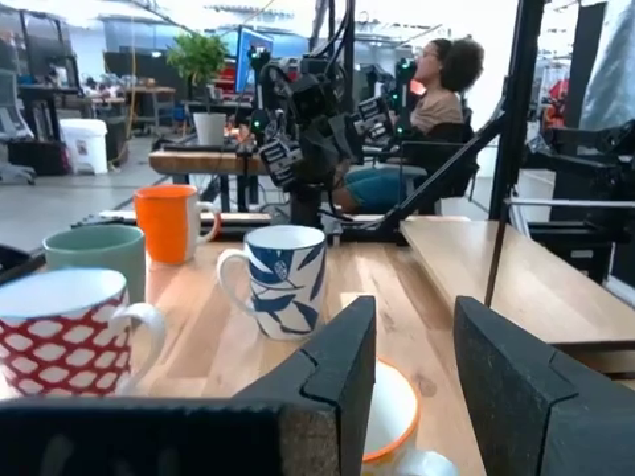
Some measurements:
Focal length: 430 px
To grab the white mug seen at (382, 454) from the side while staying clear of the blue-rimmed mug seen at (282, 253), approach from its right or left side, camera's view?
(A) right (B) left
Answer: (A) right
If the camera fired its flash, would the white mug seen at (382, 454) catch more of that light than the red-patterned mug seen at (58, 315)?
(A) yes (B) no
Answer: (A) yes
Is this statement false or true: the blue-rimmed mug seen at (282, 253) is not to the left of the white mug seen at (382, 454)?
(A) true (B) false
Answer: (B) false
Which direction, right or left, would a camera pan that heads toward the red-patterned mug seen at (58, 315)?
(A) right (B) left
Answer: (B) left
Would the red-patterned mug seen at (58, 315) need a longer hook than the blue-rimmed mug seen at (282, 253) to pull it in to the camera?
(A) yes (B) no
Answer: (B) no
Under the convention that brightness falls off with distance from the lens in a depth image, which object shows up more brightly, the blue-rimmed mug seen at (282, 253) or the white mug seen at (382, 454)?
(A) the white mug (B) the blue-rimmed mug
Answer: (A) the white mug
